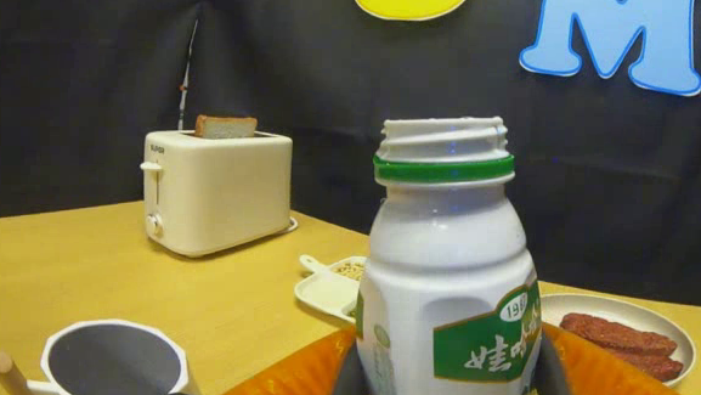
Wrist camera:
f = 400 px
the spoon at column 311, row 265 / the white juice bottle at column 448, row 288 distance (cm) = 39.9
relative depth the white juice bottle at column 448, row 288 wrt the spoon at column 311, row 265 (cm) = -38.6
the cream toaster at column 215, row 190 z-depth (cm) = 52.0
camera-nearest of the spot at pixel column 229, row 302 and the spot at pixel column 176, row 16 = spot at pixel column 229, row 302
